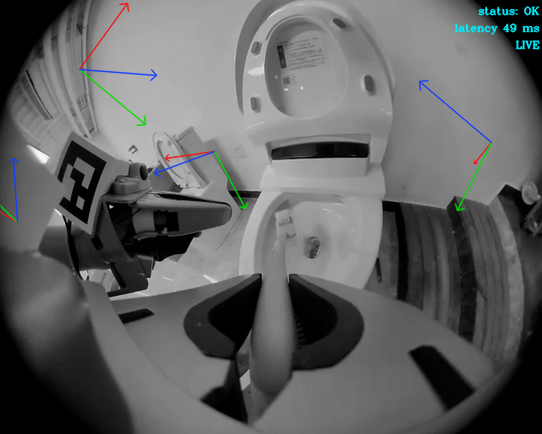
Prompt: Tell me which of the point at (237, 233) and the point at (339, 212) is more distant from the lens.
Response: It's the point at (237, 233).

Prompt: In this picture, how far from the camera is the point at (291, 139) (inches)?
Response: Roughly 14.0 inches.

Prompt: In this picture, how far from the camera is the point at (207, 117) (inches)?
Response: That's 23.9 inches.

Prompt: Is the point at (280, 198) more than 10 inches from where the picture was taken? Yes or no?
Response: Yes.

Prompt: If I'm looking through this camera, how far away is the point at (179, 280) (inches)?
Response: That's 34.0 inches.

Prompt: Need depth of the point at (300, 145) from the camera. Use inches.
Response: It's 14.5 inches away.

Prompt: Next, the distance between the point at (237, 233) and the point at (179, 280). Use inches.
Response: I get 26.5 inches.

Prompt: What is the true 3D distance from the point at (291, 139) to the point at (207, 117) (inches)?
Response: Estimated: 24.5 inches.

